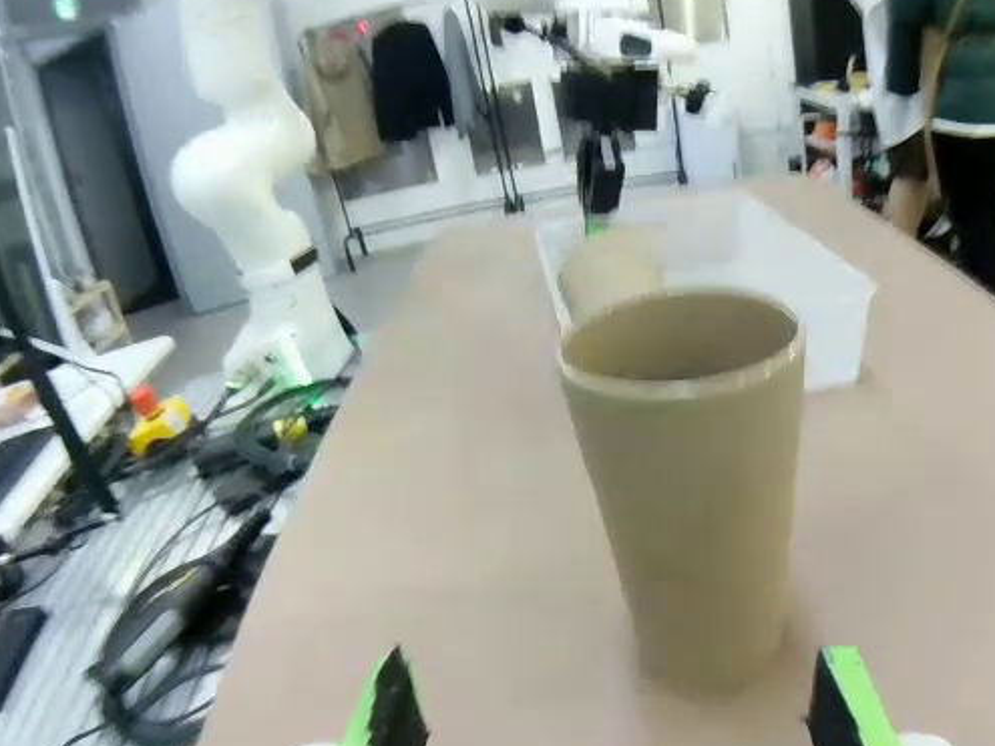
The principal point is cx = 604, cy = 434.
What is the position of the tan cup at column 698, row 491 in inches, measured from the camera along the axes x right, y down, z forward?
(1.2, 0.6, 9.2)
